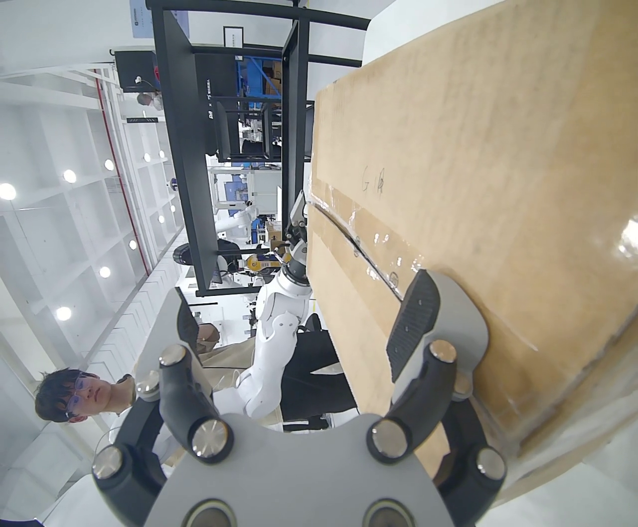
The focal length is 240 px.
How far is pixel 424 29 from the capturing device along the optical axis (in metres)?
0.306

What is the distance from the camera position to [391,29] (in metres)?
0.380

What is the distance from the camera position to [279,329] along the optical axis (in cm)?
47.1

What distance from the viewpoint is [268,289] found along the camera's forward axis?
47.2 centimetres

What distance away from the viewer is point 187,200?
0.679 metres

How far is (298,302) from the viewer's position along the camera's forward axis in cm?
46.5

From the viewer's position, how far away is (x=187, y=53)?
67.4 cm
